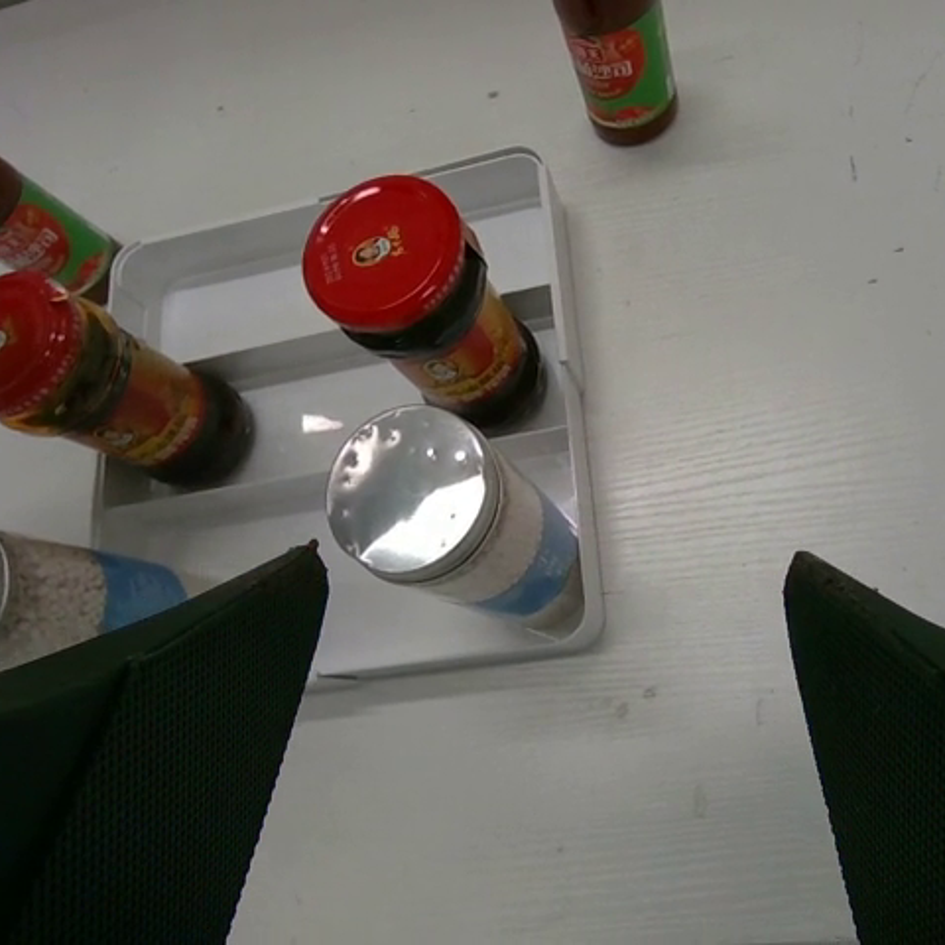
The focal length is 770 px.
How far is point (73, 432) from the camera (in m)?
0.345
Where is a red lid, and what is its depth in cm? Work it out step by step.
Location: (380, 264)
Opposite edges: (327, 312), (444, 195)
Apparent size = √((444 − 327)² + (312 − 195)²) = 165 px
Actual size ≈ 6.3 cm
Depth = focal length × actual size / apparent size = 770 × 6.3 / 165 = 29.4 cm
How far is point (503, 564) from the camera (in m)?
0.267
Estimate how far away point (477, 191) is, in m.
0.438
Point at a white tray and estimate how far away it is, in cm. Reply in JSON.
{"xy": [215, 296], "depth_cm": 47.9}
